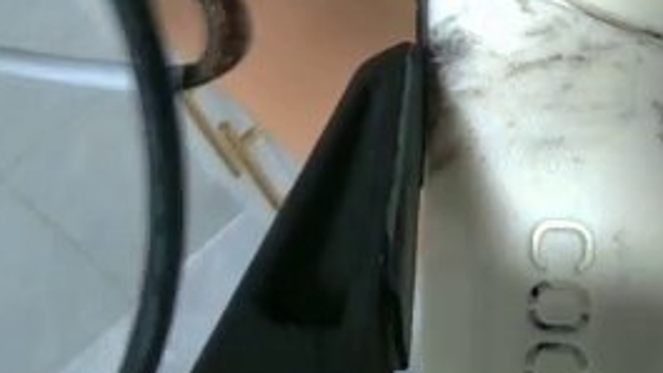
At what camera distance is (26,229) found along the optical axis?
1.239 meters

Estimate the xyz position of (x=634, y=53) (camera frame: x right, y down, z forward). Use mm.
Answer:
(48, -21, 123)

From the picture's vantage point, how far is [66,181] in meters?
1.226

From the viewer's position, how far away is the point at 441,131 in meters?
0.134

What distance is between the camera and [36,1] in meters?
1.036

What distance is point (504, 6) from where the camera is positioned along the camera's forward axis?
134mm

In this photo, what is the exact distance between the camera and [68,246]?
4.269 feet

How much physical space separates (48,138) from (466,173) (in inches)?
43.45

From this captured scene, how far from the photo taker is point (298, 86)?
57.8 centimetres

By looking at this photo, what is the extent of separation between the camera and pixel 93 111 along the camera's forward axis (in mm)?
1169

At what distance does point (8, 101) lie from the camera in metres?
1.098

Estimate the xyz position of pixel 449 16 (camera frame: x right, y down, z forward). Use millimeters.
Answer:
(20, -29, 137)

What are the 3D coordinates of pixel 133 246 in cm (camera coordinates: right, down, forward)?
(-29.4, 8.9, 136.8)
